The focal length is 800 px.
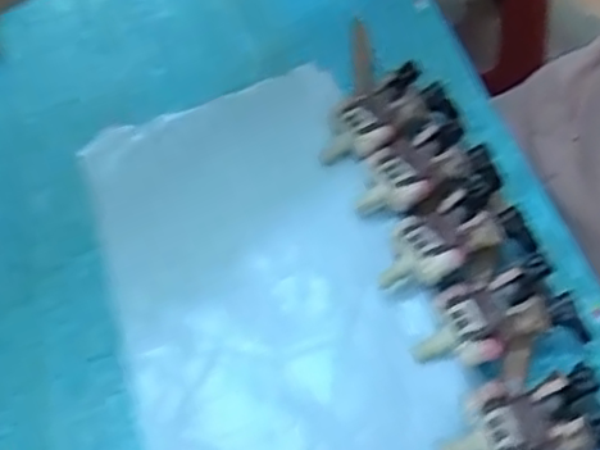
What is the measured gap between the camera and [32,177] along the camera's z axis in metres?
0.357

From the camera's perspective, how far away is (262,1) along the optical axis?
41.4cm

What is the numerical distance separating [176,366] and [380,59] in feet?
0.572

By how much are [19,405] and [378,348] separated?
0.437 ft

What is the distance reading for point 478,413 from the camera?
26.8cm

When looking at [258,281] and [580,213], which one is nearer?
[258,281]

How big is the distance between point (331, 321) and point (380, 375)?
1.14 inches

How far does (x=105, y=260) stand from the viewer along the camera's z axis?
332mm

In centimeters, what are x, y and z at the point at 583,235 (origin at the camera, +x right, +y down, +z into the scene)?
(15.8, 0.6, 43.9)

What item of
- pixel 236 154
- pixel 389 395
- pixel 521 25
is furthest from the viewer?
pixel 521 25

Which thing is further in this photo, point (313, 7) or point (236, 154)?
point (313, 7)

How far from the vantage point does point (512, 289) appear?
0.950 ft

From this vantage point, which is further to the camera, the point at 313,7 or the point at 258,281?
the point at 313,7

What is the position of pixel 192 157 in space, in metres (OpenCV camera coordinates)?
(-0.048, -0.031, 0.361)

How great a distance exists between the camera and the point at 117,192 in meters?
0.352

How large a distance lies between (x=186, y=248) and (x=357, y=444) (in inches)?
4.23

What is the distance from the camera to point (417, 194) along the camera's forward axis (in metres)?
0.315

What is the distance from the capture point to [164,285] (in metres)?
0.324

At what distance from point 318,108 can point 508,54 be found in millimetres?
840

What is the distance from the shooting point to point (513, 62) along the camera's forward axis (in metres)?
1.139

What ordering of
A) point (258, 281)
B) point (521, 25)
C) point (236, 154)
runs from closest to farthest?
1. point (258, 281)
2. point (236, 154)
3. point (521, 25)

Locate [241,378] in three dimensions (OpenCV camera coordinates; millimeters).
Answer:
(-21, 56, 298)

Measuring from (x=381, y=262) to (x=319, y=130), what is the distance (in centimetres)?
7.4
